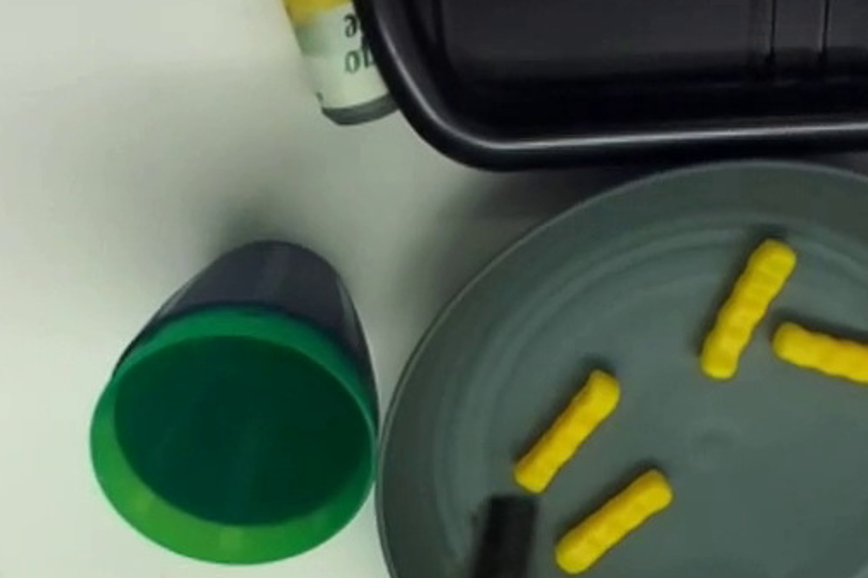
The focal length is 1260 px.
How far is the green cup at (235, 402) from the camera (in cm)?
38.0
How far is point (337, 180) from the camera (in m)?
0.428
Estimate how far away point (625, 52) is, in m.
0.413
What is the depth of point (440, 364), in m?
0.444
